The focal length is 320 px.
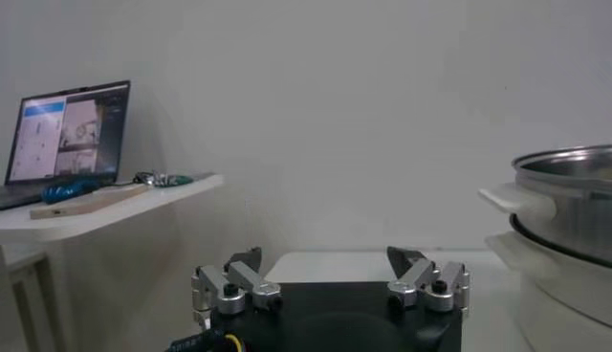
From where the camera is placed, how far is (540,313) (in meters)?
0.33

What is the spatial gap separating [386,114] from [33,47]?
1.04m

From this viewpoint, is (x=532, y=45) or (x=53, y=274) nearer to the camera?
(x=532, y=45)

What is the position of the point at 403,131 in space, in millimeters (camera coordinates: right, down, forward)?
(203, -97, 668)

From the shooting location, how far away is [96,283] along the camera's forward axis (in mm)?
1022

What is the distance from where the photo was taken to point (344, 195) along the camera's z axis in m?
0.73

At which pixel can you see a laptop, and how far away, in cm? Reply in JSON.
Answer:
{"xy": [68, 141], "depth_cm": 77.9}

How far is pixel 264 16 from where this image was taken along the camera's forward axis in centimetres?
71.2

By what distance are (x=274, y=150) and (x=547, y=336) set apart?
1.942ft

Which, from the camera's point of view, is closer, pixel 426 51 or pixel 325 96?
pixel 426 51

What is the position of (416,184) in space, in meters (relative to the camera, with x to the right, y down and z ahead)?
(0.235, 0.014, 0.679)

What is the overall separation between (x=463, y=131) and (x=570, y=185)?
1.263ft

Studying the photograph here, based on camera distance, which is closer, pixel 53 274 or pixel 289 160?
pixel 289 160

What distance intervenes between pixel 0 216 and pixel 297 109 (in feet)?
1.82

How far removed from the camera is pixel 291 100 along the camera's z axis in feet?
2.38

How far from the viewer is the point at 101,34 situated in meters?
0.85

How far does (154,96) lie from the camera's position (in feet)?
2.74

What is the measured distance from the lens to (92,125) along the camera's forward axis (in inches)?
30.01
